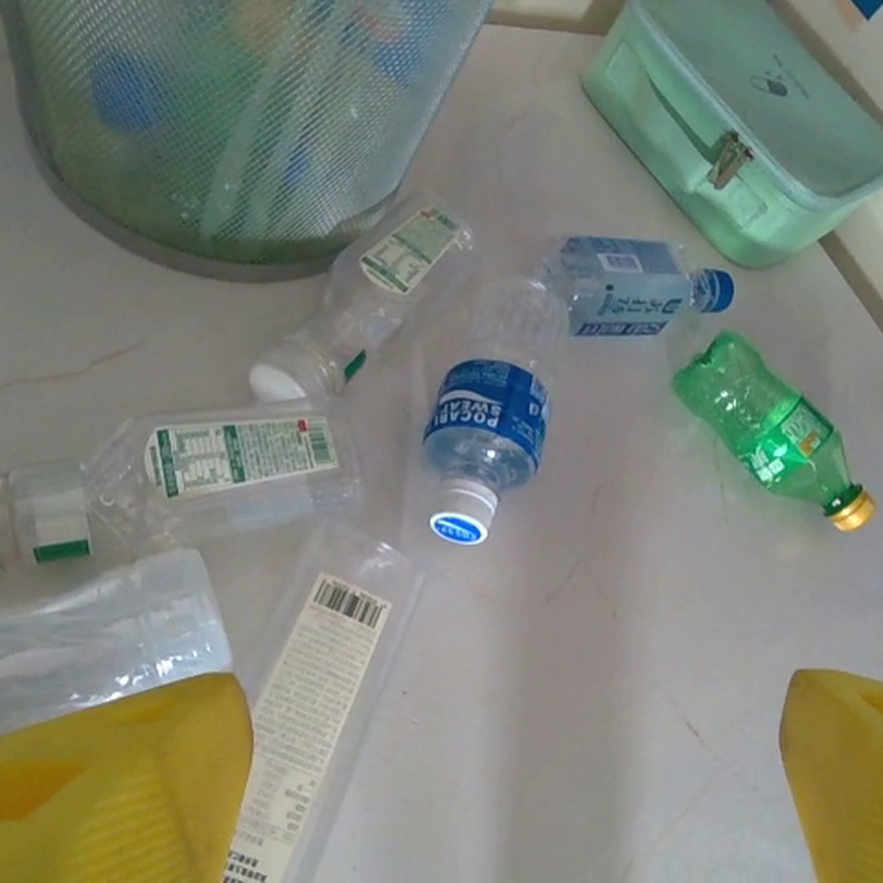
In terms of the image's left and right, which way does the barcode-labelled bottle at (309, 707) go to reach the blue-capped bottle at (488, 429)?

right

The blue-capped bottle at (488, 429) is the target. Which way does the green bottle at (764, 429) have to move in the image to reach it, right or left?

left

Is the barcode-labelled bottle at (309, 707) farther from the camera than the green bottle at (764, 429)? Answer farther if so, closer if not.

closer

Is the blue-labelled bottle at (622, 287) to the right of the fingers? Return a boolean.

True

